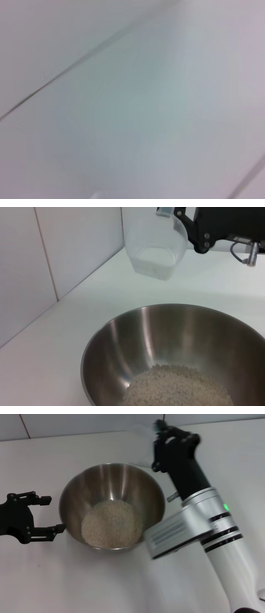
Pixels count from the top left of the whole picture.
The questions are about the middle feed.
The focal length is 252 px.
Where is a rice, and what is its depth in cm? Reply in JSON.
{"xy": [177, 387], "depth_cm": 36.6}
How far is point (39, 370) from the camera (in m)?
0.419
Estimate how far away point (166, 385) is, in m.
0.370
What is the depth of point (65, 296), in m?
0.620
